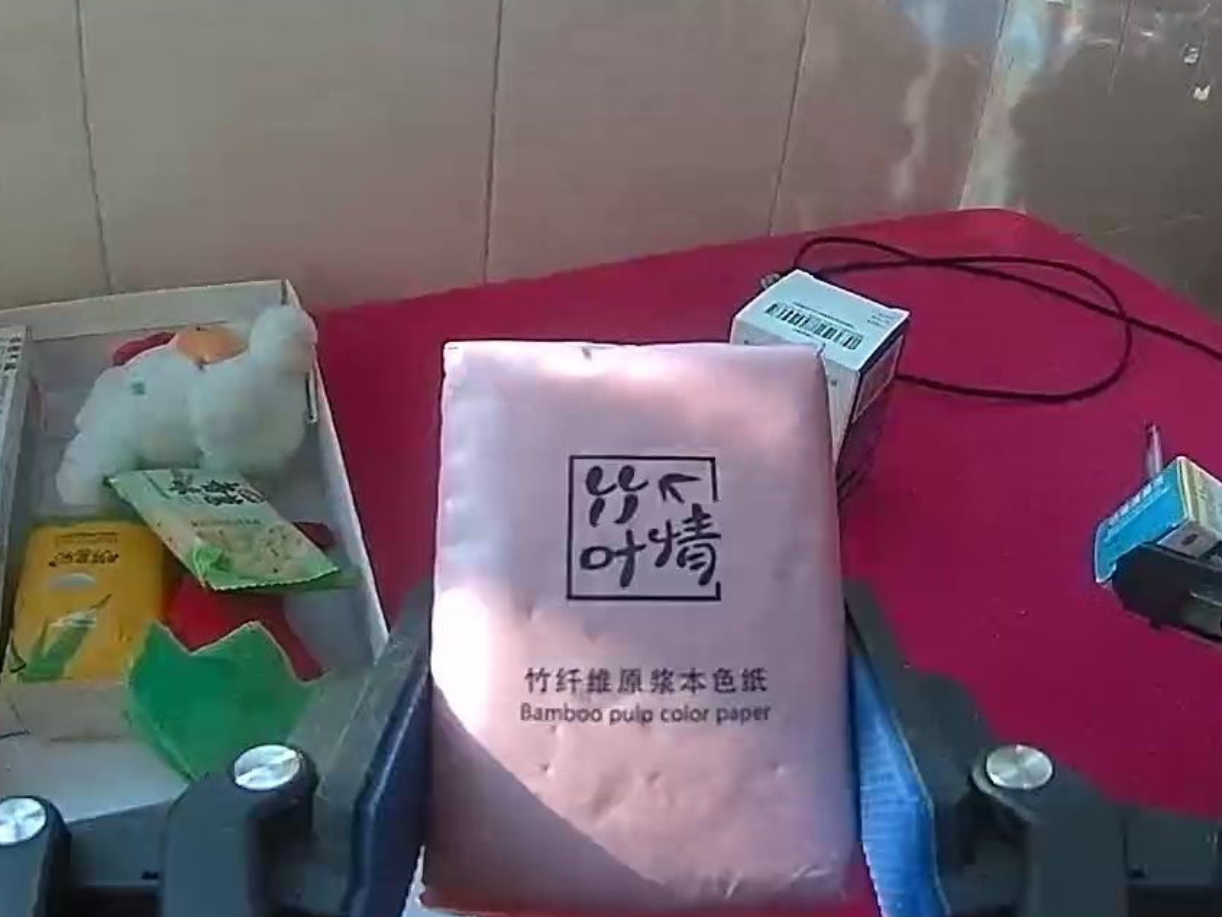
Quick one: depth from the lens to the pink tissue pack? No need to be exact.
10 centimetres or so.

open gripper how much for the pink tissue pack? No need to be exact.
5 centimetres or so.

